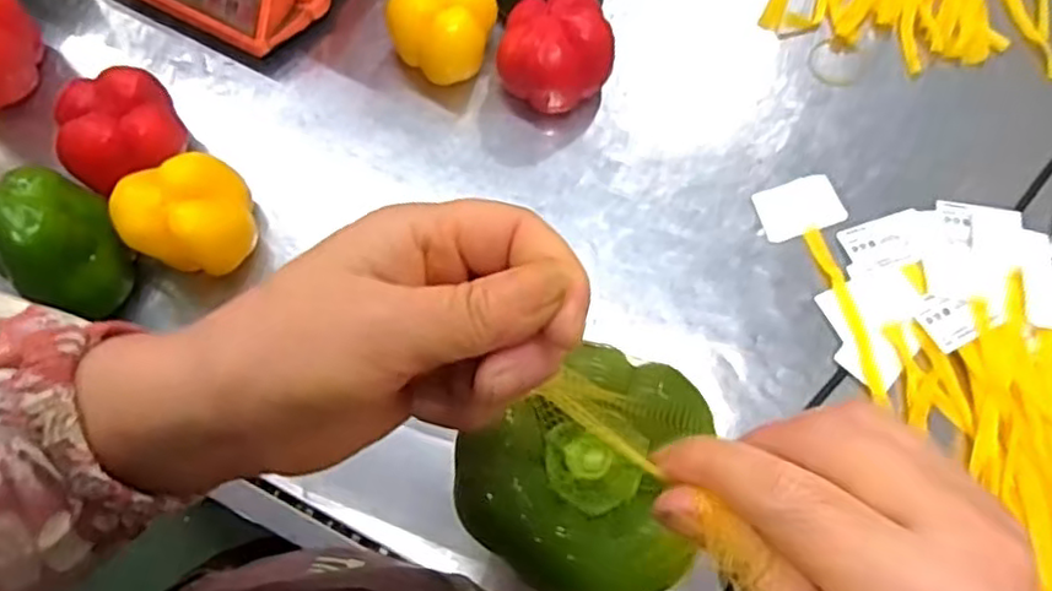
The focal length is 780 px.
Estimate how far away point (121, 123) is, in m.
0.537
